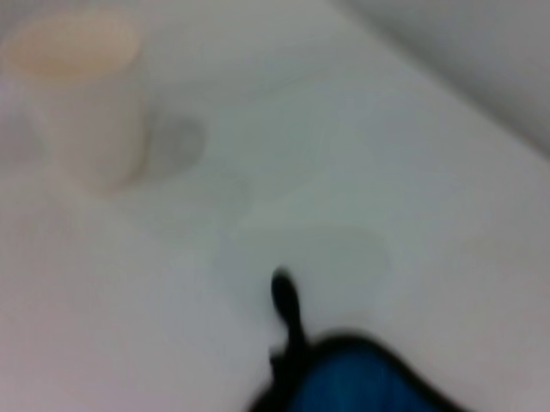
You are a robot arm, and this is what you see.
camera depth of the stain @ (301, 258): 0.28 m
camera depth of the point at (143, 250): 0.28 m
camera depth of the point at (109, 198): 0.31 m
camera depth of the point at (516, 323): 0.25 m
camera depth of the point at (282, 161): 0.33 m
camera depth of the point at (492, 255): 0.28 m
